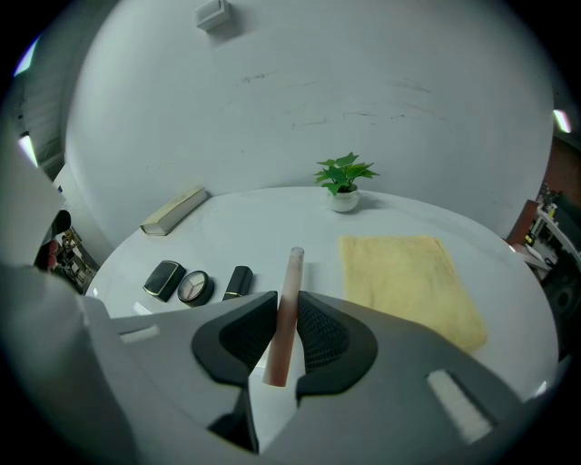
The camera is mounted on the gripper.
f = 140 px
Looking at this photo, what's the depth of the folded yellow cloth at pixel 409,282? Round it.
The camera is separated from the folded yellow cloth at pixel 409,282 by 12cm.

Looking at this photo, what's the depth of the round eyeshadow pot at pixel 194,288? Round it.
The camera is separated from the round eyeshadow pot at pixel 194,288 by 15cm.

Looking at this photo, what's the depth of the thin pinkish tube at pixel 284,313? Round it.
The camera is separated from the thin pinkish tube at pixel 284,313 by 10cm.

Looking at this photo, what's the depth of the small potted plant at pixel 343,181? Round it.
The camera is separated from the small potted plant at pixel 343,181 by 20cm.

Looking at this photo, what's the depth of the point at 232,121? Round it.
The camera is separated from the point at 232,121 by 31cm.

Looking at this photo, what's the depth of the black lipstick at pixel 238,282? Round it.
The camera is separated from the black lipstick at pixel 238,282 by 14cm.

